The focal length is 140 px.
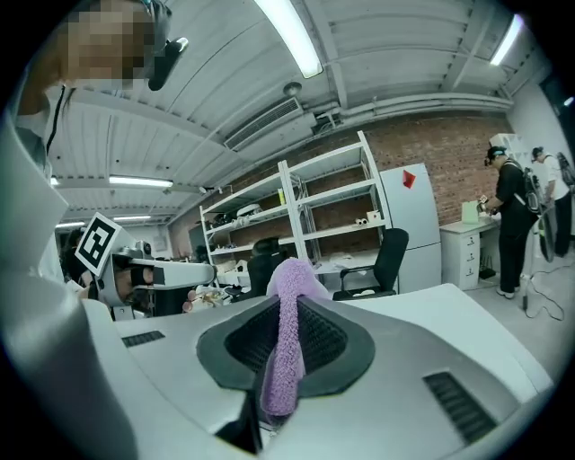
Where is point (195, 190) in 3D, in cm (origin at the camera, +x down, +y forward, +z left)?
(-113.3, 341.3, 271.5)

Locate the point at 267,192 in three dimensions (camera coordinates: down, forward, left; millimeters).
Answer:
(-640, 2330, 379)

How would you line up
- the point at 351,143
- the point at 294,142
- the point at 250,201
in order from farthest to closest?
1. the point at 250,201
2. the point at 294,142
3. the point at 351,143

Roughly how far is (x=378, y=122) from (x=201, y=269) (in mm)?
2785

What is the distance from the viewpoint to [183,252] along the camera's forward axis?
14.158 feet

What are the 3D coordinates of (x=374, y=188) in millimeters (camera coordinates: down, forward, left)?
(-501, 1471, -1050)

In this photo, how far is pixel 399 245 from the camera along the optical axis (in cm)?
71.6

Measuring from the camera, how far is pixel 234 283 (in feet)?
9.955

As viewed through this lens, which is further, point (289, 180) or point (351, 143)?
point (351, 143)

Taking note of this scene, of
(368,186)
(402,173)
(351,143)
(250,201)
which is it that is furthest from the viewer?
(250,201)

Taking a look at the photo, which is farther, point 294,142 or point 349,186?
point 294,142

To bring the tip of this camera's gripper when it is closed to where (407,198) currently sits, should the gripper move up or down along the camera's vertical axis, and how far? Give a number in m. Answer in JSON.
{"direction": "up", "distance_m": 0.368}

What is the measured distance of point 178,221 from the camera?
442.1 cm

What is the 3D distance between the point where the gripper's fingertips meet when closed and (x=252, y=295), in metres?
1.308

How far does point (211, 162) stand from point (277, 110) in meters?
1.893

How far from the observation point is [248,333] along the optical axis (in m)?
0.065

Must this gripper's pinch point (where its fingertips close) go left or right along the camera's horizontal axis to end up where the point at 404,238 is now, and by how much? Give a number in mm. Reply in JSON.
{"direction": "right", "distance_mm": 703}

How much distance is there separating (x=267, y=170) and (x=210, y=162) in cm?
132.4

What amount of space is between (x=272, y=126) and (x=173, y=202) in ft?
14.378

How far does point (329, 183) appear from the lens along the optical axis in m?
2.047

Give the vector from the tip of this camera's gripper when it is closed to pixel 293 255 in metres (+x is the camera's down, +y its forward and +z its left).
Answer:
(0.426, 2.293, -0.089)

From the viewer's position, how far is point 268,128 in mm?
1706

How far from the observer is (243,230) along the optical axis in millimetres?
2869

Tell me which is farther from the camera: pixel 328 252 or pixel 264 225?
pixel 264 225

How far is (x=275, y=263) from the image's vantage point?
130.7 cm

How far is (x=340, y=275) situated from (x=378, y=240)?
0.998 meters

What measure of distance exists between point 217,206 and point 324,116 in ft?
7.503
